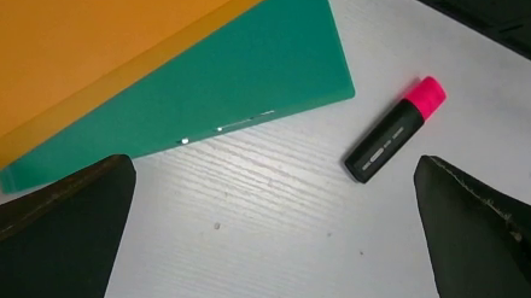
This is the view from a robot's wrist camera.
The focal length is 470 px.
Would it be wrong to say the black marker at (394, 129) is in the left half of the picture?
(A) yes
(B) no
(A) yes
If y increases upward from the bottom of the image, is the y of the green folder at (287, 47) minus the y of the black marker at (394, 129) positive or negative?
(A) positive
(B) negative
(A) positive
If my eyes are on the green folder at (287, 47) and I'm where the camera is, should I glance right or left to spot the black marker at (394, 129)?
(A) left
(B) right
(B) right
